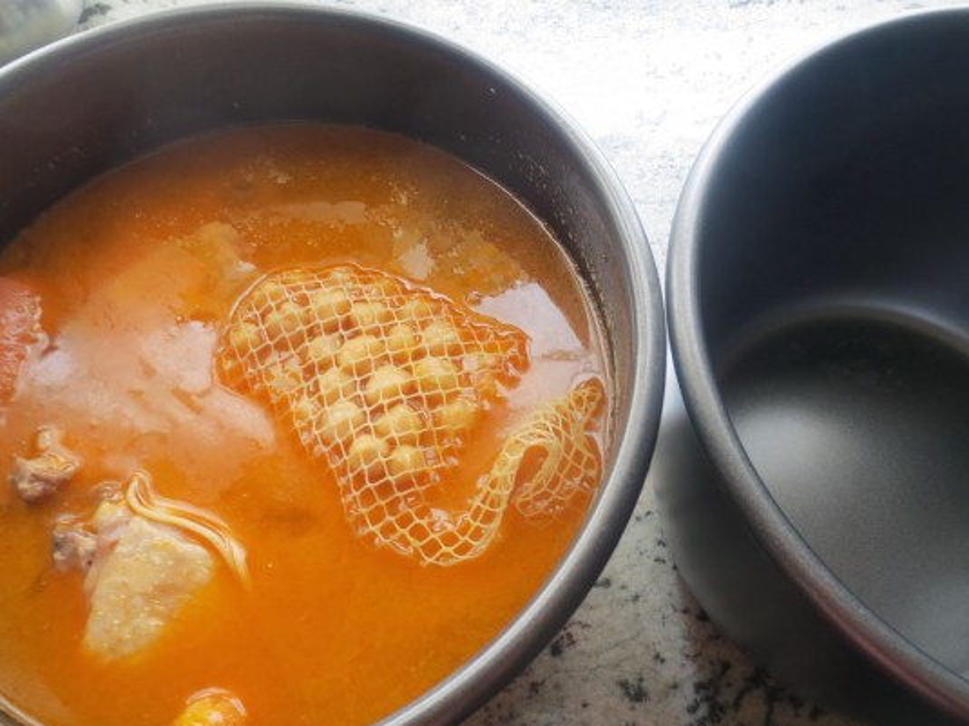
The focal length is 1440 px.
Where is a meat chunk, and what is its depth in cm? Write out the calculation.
Position in the image: (142, 587)
Opposite edges: (91, 652), (182, 536)
Size in pixels = √((182 − 91)² + (652 − 536)²) = 147 px
Actual size ≈ 4.5 cm
Depth = focal length × actual size / size in pixels = 1440 × 4.5 / 147 = 44.1 cm
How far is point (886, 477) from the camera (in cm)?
52.7
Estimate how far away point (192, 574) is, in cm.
44.4
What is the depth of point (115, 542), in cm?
44.6
